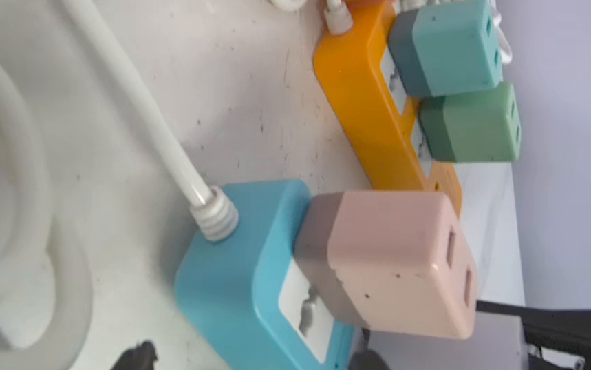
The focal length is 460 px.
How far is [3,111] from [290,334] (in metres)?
0.105

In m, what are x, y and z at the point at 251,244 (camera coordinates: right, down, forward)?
(-0.015, 0.017, 0.152)

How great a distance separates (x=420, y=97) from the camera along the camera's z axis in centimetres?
26.1

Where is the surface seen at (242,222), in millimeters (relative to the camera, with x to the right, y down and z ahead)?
(-19, 11, 159)

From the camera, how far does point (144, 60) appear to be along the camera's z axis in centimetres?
14.9

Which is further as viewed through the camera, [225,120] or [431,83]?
[431,83]

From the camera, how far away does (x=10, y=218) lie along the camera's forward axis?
0.389ft

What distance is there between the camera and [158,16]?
0.152 metres

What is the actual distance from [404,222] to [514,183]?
57.7 centimetres

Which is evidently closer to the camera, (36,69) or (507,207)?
(36,69)

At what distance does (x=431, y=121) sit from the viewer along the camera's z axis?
27.1cm

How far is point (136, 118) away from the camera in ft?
0.485

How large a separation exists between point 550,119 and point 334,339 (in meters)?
0.566

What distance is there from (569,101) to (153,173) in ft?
2.014

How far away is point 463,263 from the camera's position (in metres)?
0.163

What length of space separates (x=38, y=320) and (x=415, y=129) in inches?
8.23

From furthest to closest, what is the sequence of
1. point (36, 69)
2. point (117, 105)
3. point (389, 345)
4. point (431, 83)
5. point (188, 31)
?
point (431, 83) → point (389, 345) → point (188, 31) → point (117, 105) → point (36, 69)

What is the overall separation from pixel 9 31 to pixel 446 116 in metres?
0.219

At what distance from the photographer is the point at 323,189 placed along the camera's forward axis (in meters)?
0.247

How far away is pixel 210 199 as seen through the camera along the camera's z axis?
155mm

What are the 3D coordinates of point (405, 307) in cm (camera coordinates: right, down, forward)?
(3.5, 3.6, 16.2)

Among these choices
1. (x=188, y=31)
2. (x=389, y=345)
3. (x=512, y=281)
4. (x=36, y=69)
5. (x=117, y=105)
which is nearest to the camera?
(x=36, y=69)

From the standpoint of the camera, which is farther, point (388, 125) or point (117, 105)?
point (388, 125)
